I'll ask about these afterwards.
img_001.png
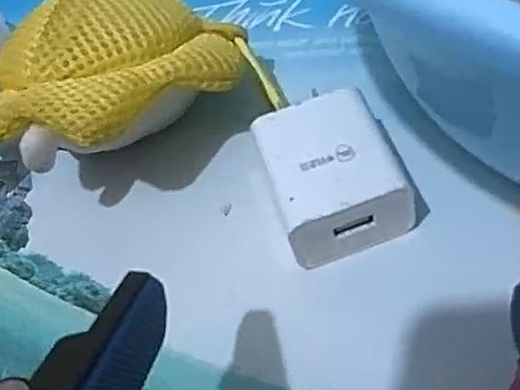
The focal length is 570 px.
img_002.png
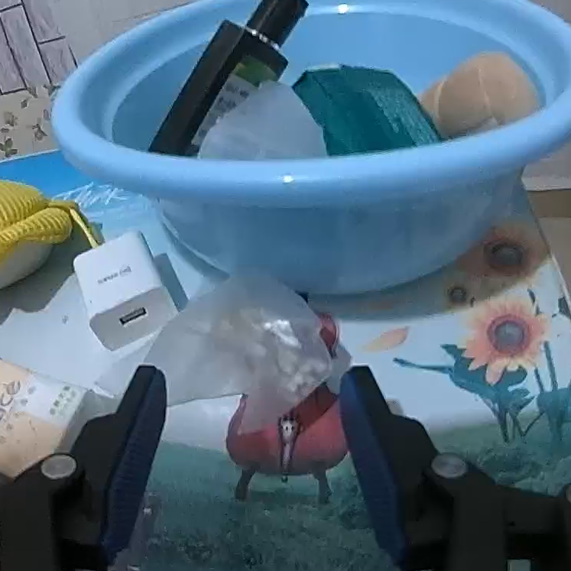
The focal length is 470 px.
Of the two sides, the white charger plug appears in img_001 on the right.
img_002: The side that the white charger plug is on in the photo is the left.
